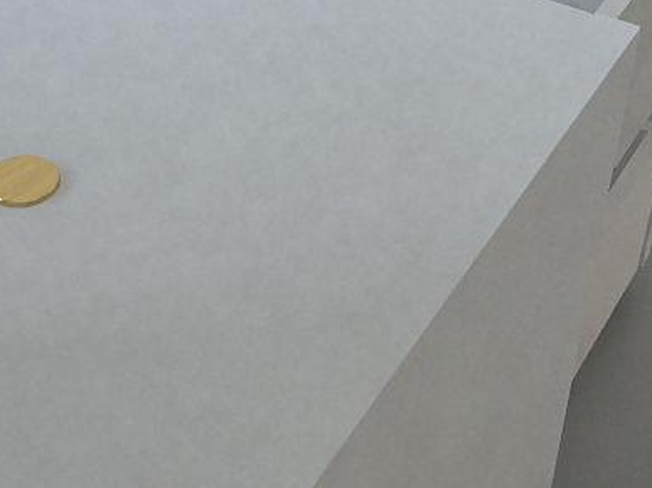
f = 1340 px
Checking: how far is the spot at (420, 429) from my camera right now (centimeters)? Don't use digits.
Answer:
thirty-three centimetres
Give me the depth of the coin near (22, 180). Use centimeters. Don't use digits.
Answer:
thirty-four centimetres
Along the viewing direction, how far away is the spot at (63, 113) (centimeters)? Don't use digits.
Answer:
thirty-six centimetres
how far past the spot at (243, 293) is the spot at (150, 58), depth-wise
Use centimeters. Don't use digits.
Answer:
seven centimetres
From where this photo was taken, how far away is the spot at (115, 159) (centimeters)? Don't use digits.
Answer:
thirty-five centimetres
Say which is nearer to the lens: the spot at (607, 273) or the spot at (324, 56).
Answer:
the spot at (324, 56)
